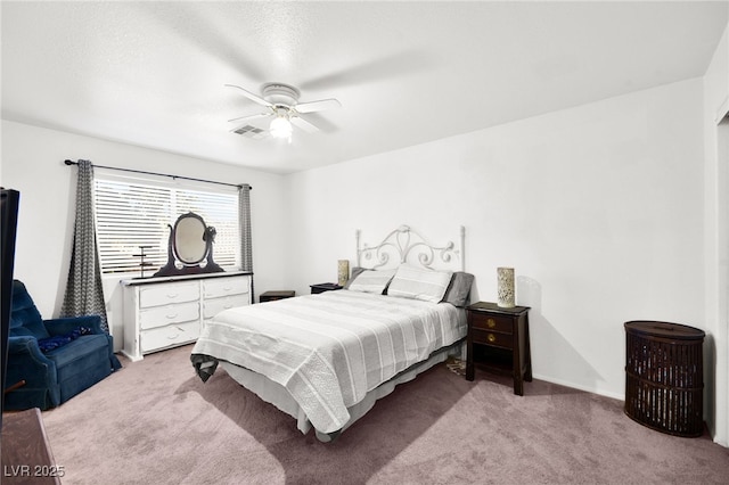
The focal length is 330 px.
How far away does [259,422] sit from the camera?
2465mm

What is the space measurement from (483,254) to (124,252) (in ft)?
14.4

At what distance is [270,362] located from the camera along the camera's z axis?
2.37 meters

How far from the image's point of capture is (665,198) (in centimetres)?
261

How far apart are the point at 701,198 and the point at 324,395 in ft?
10.3

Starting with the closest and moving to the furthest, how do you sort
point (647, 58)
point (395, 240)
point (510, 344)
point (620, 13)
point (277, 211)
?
point (620, 13) → point (647, 58) → point (510, 344) → point (395, 240) → point (277, 211)

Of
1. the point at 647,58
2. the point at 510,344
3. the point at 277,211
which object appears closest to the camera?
the point at 647,58

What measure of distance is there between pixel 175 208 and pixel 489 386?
4509 millimetres

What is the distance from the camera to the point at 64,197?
3.65m

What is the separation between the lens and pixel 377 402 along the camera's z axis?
2.78m

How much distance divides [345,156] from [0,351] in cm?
436

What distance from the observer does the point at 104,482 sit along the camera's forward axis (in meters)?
1.87

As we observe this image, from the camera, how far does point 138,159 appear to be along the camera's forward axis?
165 inches

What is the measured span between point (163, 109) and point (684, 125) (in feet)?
14.4

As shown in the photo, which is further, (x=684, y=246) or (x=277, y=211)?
(x=277, y=211)

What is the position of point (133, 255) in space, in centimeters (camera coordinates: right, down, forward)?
(-296, 17, 418)

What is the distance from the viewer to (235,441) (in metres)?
2.24

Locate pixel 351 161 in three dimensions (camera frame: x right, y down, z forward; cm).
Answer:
(-20, -122, 487)

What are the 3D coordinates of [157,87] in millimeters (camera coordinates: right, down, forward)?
(-1629, -1225, 2572)

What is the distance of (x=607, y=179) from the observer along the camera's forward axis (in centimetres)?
284

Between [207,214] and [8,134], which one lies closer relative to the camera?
[8,134]

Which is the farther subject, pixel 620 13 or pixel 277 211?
pixel 277 211

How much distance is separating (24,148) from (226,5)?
327 cm
